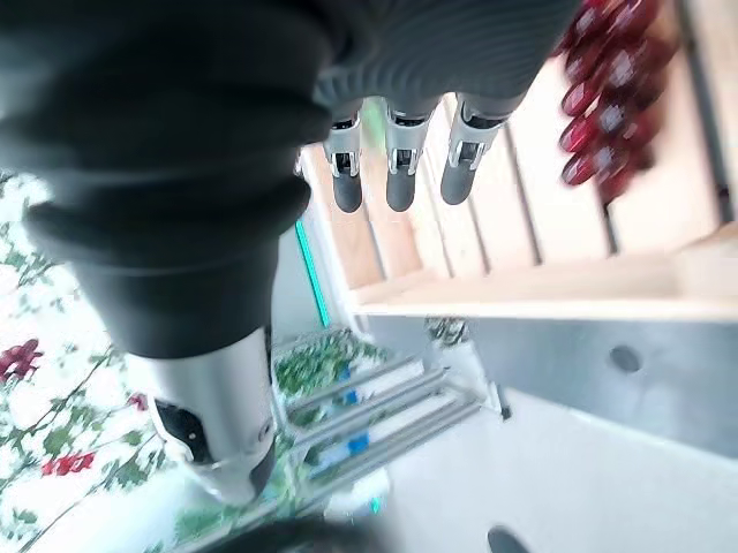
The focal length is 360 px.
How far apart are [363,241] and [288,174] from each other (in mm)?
414

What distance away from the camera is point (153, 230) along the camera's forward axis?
0.175 feet

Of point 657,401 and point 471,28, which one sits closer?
point 471,28

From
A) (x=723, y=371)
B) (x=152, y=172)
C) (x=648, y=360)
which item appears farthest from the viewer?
(x=648, y=360)

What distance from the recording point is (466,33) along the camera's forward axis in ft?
0.235

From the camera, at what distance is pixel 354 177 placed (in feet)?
0.576

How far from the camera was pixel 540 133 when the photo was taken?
29.1cm

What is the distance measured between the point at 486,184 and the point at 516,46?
296 mm

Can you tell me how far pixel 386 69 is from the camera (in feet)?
0.260

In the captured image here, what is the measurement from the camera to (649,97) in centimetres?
21.6

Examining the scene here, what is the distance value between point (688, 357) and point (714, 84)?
0.173 metres

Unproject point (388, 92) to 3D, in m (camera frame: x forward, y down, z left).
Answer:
(0.089, -0.049, -0.009)

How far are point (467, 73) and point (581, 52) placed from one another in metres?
0.200

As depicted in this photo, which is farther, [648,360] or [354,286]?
[354,286]

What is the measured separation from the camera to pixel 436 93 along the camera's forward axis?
0.092m

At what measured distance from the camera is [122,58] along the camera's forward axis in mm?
42

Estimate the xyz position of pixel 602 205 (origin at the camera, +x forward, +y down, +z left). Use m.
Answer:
(0.270, -0.065, -0.183)

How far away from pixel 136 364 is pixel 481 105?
0.111 meters

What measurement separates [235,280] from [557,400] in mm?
394

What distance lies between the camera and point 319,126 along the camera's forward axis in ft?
0.206

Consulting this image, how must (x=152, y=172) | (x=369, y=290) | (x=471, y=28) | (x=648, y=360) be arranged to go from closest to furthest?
1. (x=152, y=172)
2. (x=471, y=28)
3. (x=648, y=360)
4. (x=369, y=290)

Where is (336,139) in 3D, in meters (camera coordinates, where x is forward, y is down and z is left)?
(0.149, -0.063, 0.007)
